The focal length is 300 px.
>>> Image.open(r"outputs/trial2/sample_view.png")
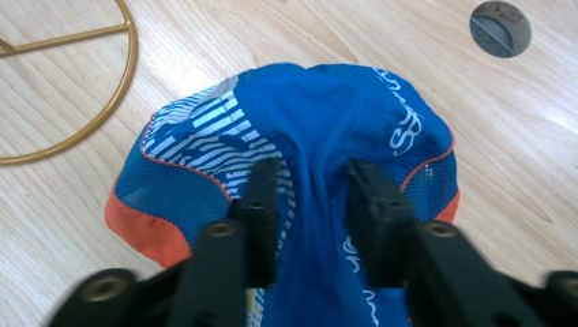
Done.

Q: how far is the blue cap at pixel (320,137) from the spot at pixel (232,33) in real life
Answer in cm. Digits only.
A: 14.0
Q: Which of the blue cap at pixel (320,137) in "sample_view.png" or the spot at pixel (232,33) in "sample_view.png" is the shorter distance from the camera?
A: blue cap at pixel (320,137) in "sample_view.png"
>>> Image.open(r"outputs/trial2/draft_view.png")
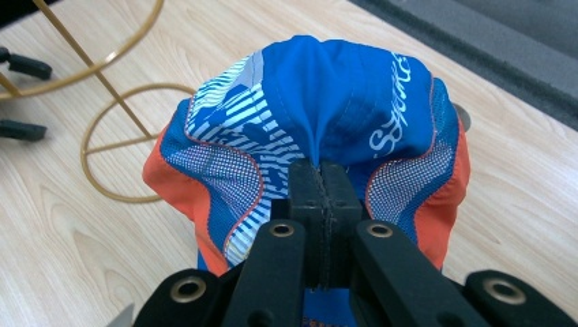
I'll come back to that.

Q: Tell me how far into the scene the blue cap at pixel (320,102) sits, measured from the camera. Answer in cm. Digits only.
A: 12.9
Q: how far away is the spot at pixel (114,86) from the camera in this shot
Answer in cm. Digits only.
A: 38.1
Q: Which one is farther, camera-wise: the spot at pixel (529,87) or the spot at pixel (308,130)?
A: spot at pixel (529,87)
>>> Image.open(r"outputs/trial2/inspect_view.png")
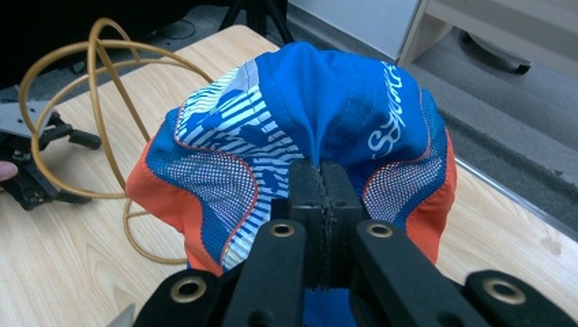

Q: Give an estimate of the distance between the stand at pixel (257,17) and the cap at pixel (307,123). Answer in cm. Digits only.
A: 159.6
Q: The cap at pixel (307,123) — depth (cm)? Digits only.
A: 11.8
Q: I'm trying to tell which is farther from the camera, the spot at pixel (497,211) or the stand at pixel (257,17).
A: stand at pixel (257,17)
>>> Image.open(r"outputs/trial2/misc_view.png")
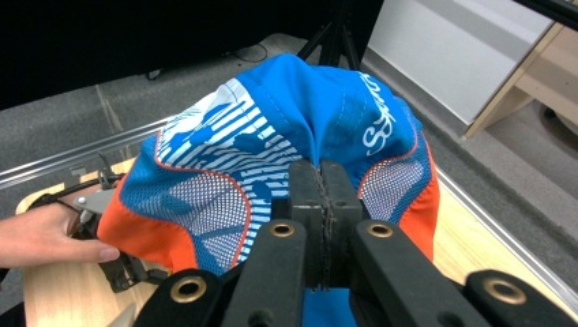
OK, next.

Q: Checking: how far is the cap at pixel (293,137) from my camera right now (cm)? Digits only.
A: 12.0
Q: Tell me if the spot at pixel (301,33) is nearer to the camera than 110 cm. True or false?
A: false
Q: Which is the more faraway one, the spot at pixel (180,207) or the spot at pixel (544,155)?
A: spot at pixel (544,155)
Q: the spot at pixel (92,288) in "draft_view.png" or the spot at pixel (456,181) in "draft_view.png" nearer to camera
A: spot at pixel (456,181) in "draft_view.png"
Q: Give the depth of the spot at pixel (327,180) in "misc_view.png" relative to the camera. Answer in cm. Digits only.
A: 9.6
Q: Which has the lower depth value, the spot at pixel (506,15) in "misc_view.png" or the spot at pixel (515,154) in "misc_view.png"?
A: spot at pixel (506,15) in "misc_view.png"
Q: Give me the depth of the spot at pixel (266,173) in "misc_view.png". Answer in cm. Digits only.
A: 13.5
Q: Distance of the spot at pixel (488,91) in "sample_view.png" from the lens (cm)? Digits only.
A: 22.1
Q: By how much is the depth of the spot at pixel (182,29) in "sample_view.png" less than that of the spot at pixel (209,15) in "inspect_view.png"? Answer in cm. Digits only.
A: 157.8
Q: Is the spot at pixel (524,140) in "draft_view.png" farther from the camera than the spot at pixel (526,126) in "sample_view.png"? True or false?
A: true
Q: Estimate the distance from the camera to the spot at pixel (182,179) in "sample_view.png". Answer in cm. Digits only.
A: 13.0
